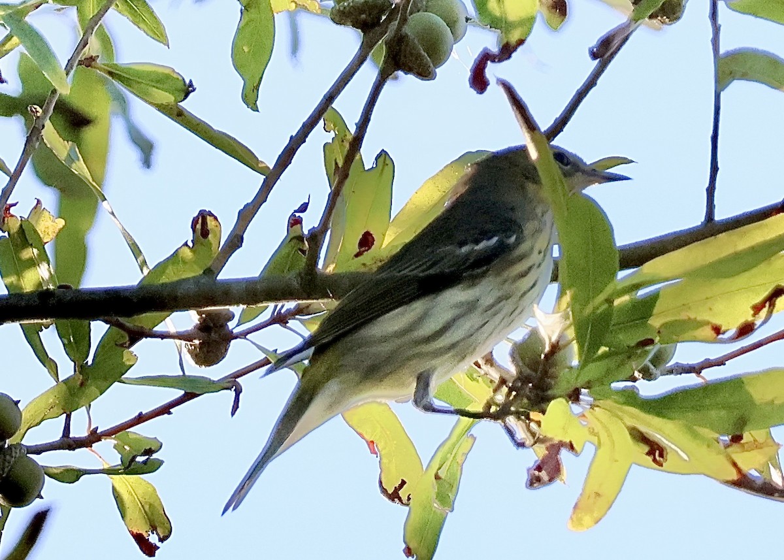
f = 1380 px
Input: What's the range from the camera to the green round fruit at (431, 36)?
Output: Somewhere near 28.4 centimetres.
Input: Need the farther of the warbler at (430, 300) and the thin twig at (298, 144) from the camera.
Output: The warbler, it's more distant.
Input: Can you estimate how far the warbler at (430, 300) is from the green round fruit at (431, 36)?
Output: 9.2 centimetres
